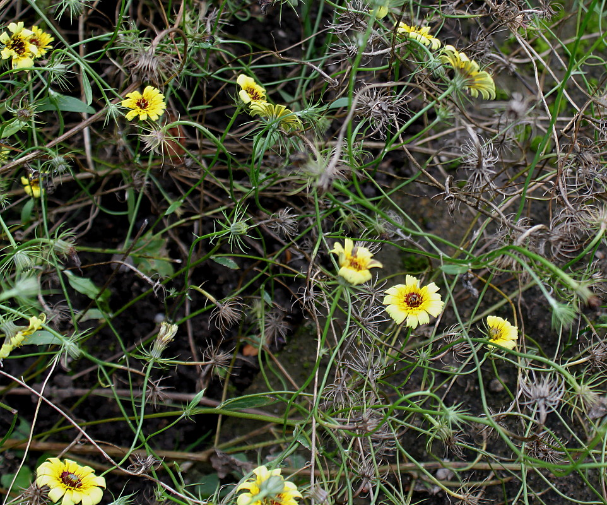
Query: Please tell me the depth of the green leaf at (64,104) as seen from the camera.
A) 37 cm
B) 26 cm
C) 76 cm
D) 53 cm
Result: A
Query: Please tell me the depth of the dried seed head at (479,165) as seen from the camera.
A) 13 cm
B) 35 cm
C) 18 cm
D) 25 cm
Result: B
